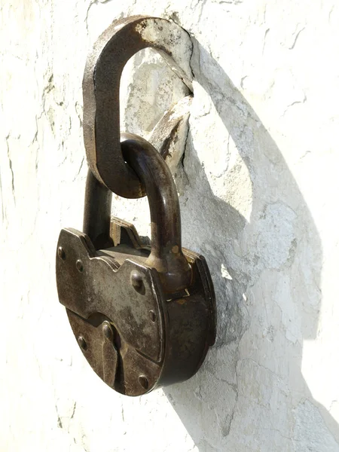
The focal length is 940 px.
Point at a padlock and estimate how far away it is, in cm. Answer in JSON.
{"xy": [135, 285], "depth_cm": 47.3}
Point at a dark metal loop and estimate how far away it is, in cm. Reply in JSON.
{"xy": [108, 93], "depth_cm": 45.7}
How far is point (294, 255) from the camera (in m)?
0.47
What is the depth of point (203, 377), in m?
0.54
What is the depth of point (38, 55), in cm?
63.6
